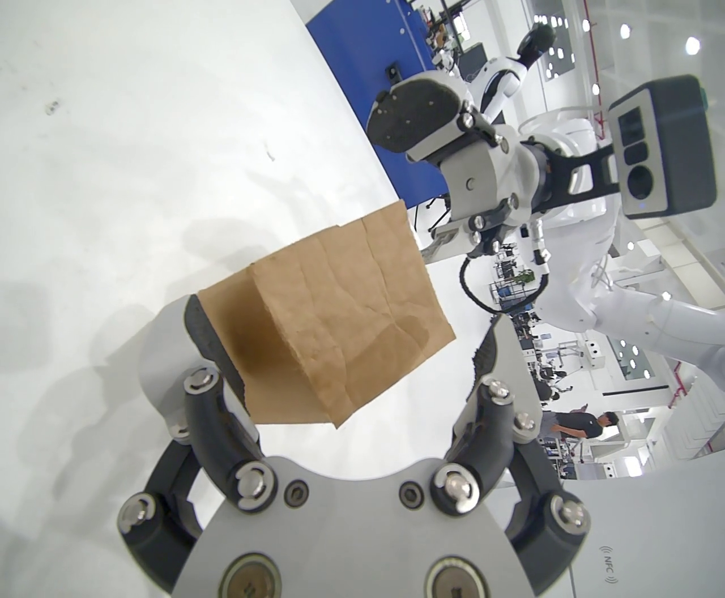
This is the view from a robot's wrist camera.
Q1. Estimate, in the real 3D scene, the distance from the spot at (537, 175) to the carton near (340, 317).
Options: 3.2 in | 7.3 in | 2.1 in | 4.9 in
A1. 7.3 in

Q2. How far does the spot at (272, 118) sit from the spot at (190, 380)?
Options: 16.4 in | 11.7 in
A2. 11.7 in

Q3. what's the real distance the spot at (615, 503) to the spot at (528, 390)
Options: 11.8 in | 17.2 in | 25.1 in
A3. 17.2 in

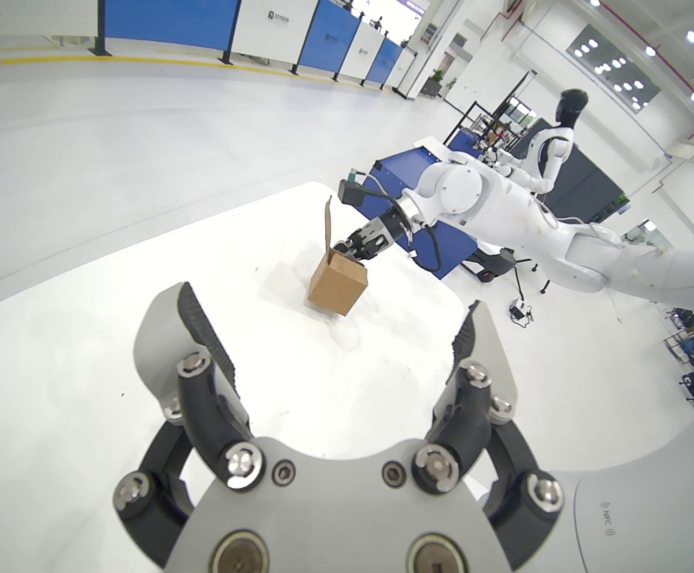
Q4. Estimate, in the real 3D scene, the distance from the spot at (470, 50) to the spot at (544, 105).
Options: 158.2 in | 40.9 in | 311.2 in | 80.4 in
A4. 80.4 in

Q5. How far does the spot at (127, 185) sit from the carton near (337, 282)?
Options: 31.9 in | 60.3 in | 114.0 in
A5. 60.3 in

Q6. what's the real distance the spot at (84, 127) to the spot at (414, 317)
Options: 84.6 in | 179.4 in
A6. 84.6 in

